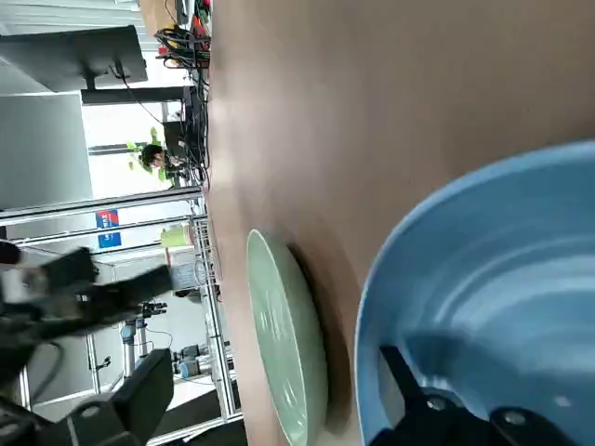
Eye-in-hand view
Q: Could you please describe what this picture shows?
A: A sideways view of a brown tabletop holding a light green dish and a large blue dish, with black gripper parts at the edge and a room with metal frames, cables and a monitor in the background.
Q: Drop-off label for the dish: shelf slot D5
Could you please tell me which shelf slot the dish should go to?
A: Shelf slot D5
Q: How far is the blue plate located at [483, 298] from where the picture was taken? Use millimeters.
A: ~113 millimeters
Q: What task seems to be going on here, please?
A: A gripper seems to be handling dishes on a table.
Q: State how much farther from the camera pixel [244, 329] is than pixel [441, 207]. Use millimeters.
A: ~733 millimeters
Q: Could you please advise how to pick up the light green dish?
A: Grip it gently by the rim.
